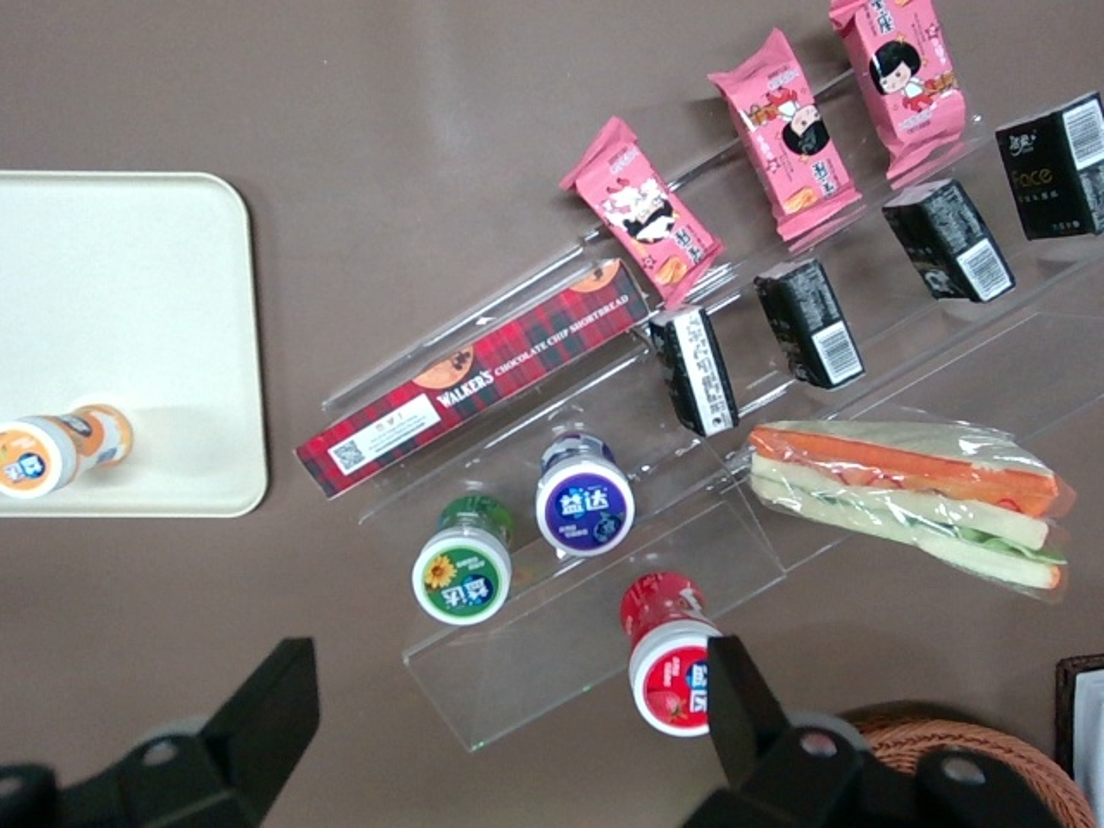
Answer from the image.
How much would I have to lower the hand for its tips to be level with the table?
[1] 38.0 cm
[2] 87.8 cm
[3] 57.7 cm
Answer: [1] 38.0 cm
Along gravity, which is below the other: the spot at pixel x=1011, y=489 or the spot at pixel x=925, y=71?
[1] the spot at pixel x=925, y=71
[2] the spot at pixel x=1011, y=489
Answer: [1] the spot at pixel x=925, y=71
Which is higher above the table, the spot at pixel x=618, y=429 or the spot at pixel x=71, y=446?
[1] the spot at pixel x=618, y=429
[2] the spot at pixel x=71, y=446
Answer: [2] the spot at pixel x=71, y=446
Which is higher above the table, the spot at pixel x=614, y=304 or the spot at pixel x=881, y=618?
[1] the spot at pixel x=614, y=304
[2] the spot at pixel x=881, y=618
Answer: [1] the spot at pixel x=614, y=304
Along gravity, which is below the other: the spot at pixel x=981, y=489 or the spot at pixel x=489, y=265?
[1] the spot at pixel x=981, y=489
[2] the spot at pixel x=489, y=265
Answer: [2] the spot at pixel x=489, y=265
